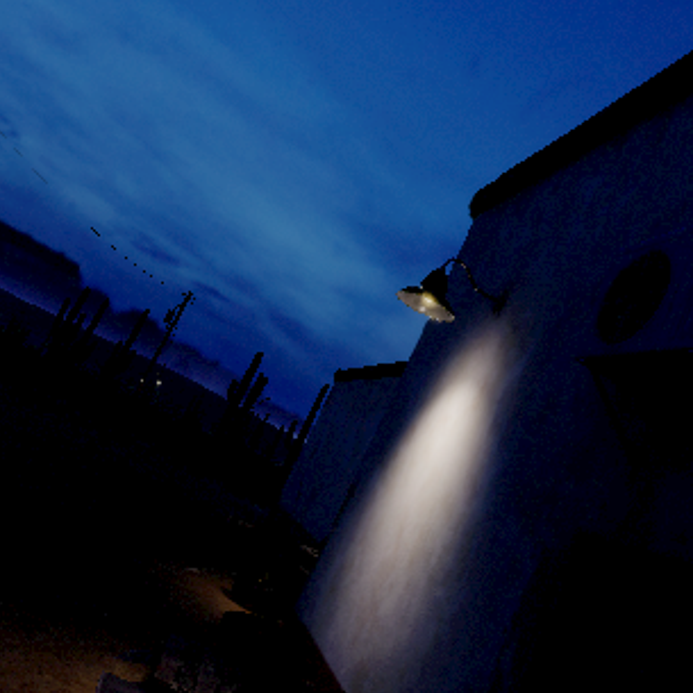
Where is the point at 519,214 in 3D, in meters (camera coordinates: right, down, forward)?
(1.45, -1.10, 5.94)

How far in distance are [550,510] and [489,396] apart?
4.46ft

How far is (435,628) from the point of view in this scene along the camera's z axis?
3.97m

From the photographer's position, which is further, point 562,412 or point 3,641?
point 3,641

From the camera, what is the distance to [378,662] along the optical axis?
4.41m

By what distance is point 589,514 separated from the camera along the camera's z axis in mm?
3167

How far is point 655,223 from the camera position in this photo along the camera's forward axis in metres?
3.81

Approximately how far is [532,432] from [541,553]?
79 centimetres

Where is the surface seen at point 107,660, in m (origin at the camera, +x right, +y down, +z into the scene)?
(-1.77, 2.34, 5.62)

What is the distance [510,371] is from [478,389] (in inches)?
15.5

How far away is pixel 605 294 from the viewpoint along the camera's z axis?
304cm

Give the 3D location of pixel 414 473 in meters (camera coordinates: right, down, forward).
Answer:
(0.51, 0.92, 5.33)

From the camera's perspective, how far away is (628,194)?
4.27m

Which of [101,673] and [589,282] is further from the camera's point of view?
[101,673]

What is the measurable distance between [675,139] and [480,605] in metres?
2.76

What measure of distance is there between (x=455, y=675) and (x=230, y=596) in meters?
6.61

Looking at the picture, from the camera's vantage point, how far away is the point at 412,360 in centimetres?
678

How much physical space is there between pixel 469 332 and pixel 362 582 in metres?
2.03

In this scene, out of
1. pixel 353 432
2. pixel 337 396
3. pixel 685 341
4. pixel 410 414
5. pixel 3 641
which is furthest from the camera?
pixel 337 396

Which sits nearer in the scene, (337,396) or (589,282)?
(589,282)

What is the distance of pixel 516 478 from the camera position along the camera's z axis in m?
3.91

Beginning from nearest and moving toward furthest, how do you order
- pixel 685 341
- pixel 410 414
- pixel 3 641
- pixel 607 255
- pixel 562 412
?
1. pixel 685 341
2. pixel 562 412
3. pixel 607 255
4. pixel 3 641
5. pixel 410 414

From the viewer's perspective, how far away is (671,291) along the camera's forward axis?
2.60 m
